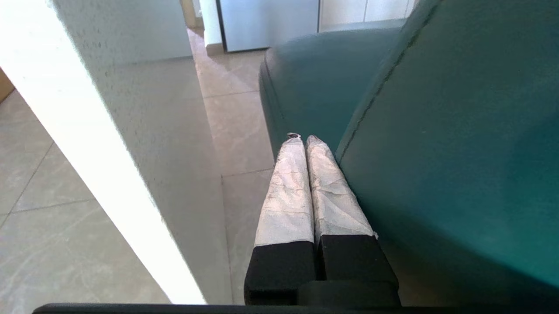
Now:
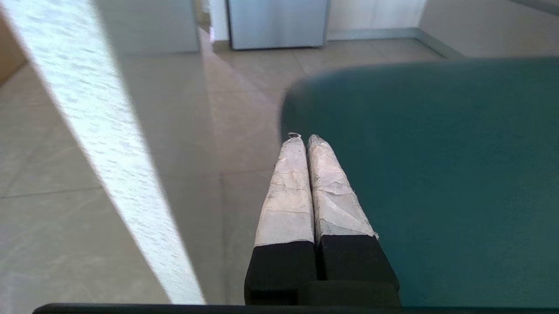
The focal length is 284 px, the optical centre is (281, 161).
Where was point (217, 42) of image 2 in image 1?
[211, 46]
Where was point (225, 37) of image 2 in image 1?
[219, 40]
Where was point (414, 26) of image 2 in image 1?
[406, 17]
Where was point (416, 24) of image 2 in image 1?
[408, 15]
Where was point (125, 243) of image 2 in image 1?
[131, 250]
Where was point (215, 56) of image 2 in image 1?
[210, 59]
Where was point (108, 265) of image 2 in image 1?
[114, 273]
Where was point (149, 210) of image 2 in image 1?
[136, 221]
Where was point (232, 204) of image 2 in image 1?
[233, 206]
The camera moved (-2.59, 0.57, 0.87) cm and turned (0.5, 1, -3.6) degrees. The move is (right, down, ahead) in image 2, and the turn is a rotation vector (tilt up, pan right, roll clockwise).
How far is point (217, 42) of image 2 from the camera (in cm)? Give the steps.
In image 1: (211, 46)
Lens distortion: small
With the camera's turn undone = (211, 46) rotated by (-0.5, -1, 3.6) degrees = (213, 44)
Shift in x = 213 - 217 = -4 px, too small to triangulate
Depth by eye ≈ 190.5 cm
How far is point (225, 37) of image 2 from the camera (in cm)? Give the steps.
In image 1: (219, 40)
Lens distortion: small
With the camera's turn undone = (219, 40) rotated by (-0.5, -1, 3.6) degrees = (222, 39)
Shift in x = 222 - 225 = -3 px, too small to triangulate
Depth by eye ≈ 188.4 cm
